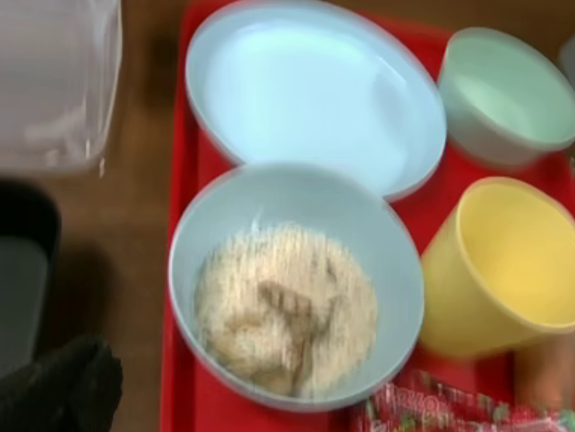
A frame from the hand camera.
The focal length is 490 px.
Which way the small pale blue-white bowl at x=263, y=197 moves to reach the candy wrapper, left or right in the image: right.
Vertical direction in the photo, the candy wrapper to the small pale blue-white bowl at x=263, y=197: up.
